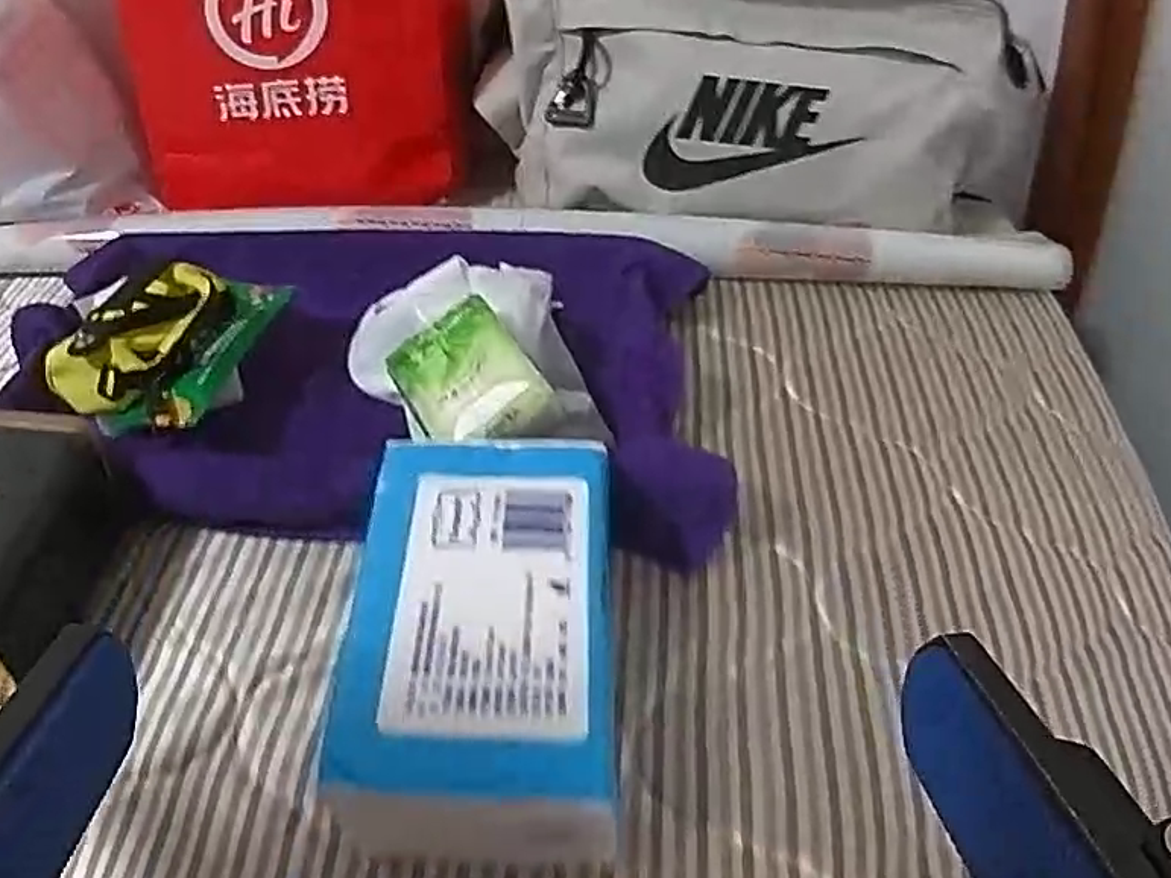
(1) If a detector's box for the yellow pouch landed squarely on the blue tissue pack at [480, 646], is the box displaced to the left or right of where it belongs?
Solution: right
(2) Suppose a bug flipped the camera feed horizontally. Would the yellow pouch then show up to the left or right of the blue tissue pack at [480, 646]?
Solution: right
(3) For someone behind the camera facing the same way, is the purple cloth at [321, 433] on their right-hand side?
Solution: no
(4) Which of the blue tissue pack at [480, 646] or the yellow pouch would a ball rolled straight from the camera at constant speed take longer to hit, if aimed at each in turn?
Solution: the yellow pouch
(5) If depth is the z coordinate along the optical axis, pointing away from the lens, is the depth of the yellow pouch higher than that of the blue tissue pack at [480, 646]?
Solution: yes
